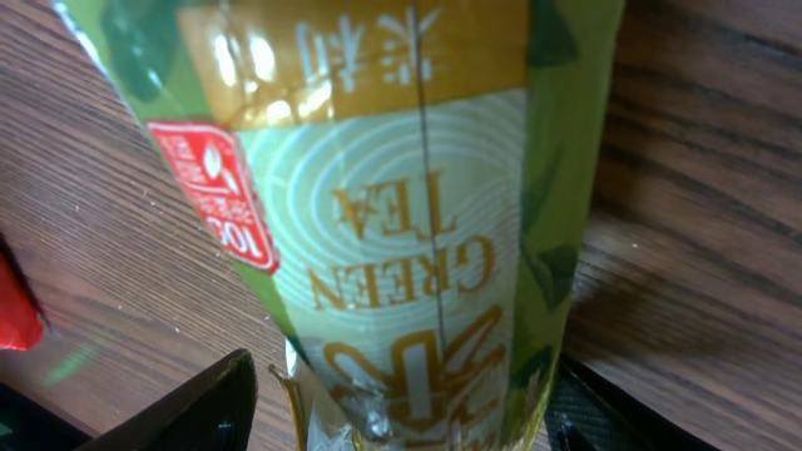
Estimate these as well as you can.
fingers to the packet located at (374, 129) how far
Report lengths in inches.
2.7
